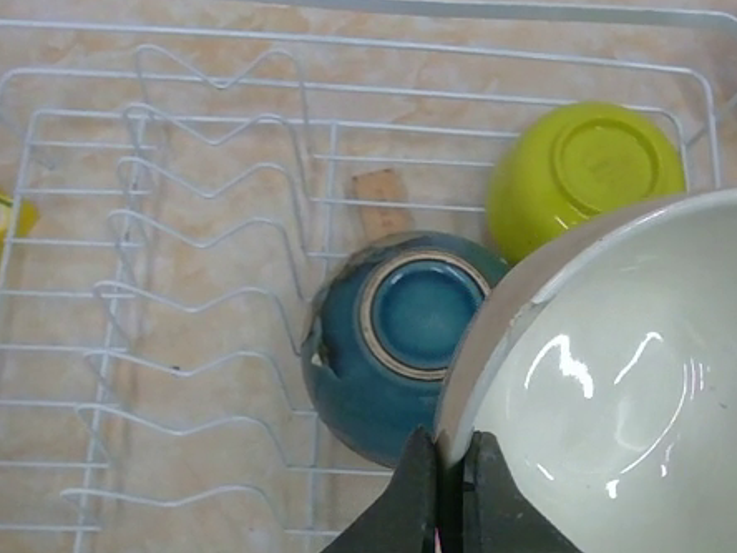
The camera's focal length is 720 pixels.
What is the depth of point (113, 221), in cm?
41.5
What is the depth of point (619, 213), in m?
0.138
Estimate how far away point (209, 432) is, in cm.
38.7
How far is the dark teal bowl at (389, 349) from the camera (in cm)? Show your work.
Real size ~ 10.7 cm
Edge pixels: (336, 437), (436, 231)
Apparent size = sqrt((436 - 336)**2 + (437 - 231)**2) = 229 px
Distance = focal length * real size / apparent size = 720 * 10.7 / 229 = 33.6 cm
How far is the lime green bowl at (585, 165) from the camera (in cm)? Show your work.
Real size ~ 10.1 cm
Edge pixels: (486, 207), (661, 131)
Apparent size = sqrt((661 - 486)**2 + (207 - 131)**2) = 191 px
Distance = focal length * real size / apparent size = 720 * 10.1 / 191 = 38.1 cm
